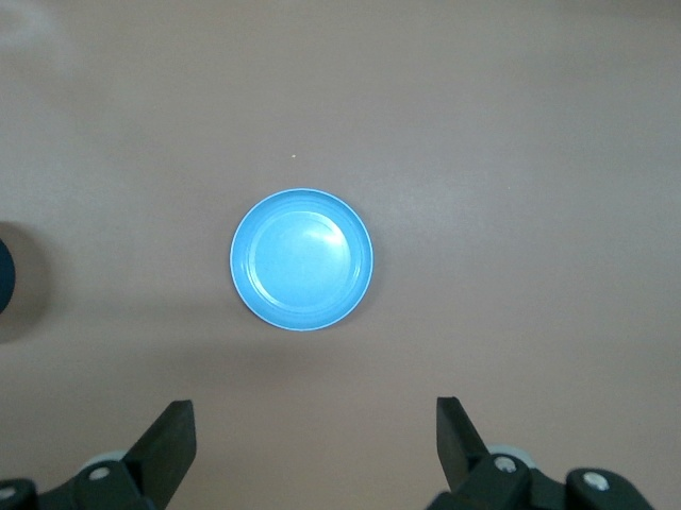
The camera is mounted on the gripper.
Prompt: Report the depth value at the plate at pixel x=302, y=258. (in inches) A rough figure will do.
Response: 23 in.

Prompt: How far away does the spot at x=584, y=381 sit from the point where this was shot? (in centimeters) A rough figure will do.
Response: 60 cm.

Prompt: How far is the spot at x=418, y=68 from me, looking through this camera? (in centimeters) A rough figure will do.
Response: 59 cm.

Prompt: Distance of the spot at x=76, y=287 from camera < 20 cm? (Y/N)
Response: N.

